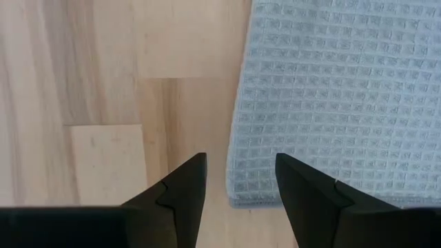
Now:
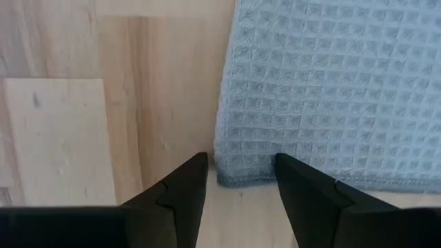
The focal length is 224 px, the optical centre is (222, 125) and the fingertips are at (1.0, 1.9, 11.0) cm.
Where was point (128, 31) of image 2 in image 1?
[161, 90]
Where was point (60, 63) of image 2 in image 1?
[111, 113]
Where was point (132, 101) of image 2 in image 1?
[164, 140]
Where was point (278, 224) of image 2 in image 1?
[283, 239]
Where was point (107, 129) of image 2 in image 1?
[144, 162]
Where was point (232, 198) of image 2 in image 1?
[242, 216]
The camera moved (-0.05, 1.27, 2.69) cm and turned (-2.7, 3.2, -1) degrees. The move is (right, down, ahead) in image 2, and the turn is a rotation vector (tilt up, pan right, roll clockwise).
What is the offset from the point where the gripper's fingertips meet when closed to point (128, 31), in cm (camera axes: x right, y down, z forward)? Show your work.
In image 1: (161, 90)
Lens distortion: small
Corrected for the turn = (161, 90) rotated by (2.7, -3.2, 1) degrees = (147, 77)
Shift in y = 77 - 31 = 46 px
Pixels from centre = 77 - 125 = -48 px
Depth = (focal length * move down - pixels from centre * move ahead) / shift = (224 * 1.27 - (-48) * 2.69) / 46 = (284.48 - (-129.12)) / 46 = 413.6 / 46 = 9.0 cm
Right of the camera = (x - centre x) * depth / focal length = (128 - 222) * 9.0 / 224 = -3.8 cm
Down from the camera = (y - centre y) * depth / focal length = (31 - 125) * 9.0 / 224 = -3.8 cm
Offset = (right, down, depth) - fingertips = (-3.8, -3.8, 9.0) - (1.0, 1.9, 11.0) = (-4.8, -5.7, -2.0) cm
Between the fingers? no
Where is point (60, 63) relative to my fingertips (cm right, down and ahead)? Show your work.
In image 1: (111, 113)
Lens distortion: small
Corrected for the turn = (111, 113) rotated by (2.7, -3.2, 1) degrees = (95, 100)
Shift in y = 100 - 63 = 37 px
Pixels from centre = 100 - 125 = -25 px
Depth = (focal length * move down - pixels from centre * move ahead) / shift = (224 * 1.27 - (-25) * 2.69) / 37 = (284.48 - (-67.25)) / 37 = 351.73 / 37 = 9.5 cm
Right of the camera = (x - centre x) * depth / focal length = (60 - 222) * 9.5 / 224 = -6.9 cm
Down from the camera = (y - centre y) * depth / focal length = (63 - 125) * 9.5 / 224 = -2.6 cm
Offset = (right, down, depth) - fingertips = (-6.9, -2.6, 9.5) - (1.0, 1.9, 11.0) = (-7.9, -4.5, -1.5) cm
Between the fingers? no
